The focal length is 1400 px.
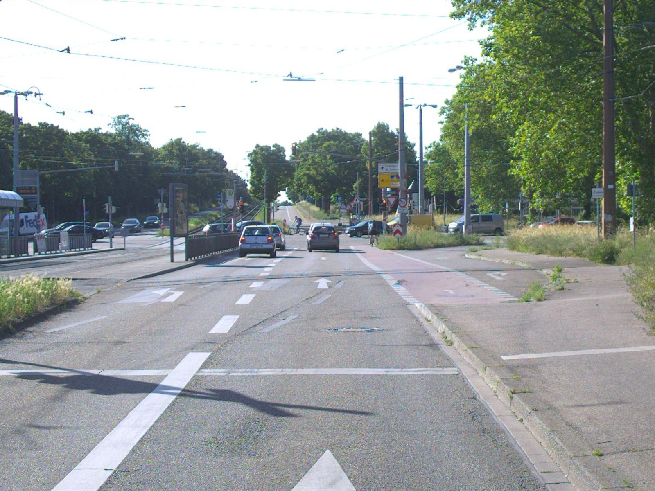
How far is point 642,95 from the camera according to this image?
5519 cm

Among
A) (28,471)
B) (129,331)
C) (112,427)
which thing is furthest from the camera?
(129,331)

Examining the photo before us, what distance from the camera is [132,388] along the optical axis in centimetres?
1265

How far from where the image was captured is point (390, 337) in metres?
17.8

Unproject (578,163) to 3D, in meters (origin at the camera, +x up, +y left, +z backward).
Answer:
(3.47, -10.72, -59.78)

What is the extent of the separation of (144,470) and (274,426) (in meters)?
1.96

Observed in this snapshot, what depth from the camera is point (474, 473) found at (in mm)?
8445

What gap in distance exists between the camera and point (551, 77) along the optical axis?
5372 cm

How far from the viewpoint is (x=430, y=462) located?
28.8 ft

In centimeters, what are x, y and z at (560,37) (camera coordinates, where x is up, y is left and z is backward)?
(800, -899, -5407)

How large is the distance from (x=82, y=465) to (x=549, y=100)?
1861 inches

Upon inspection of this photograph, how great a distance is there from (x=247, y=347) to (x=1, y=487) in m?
8.46

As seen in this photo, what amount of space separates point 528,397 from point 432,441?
5.49ft

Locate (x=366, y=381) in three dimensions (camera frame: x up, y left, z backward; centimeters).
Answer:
(-126, -37, -1309)

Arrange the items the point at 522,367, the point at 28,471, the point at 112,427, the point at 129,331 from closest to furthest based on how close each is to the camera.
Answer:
1. the point at 28,471
2. the point at 112,427
3. the point at 522,367
4. the point at 129,331

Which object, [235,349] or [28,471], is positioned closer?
[28,471]

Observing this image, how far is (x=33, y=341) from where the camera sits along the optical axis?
17.5 meters

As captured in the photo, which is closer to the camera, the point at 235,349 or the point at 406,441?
the point at 406,441

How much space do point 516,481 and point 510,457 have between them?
741 millimetres

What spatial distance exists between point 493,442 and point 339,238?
66.5m

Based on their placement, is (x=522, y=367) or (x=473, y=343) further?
(x=473, y=343)

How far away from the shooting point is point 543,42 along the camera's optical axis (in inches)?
2093

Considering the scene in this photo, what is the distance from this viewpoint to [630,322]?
675 inches
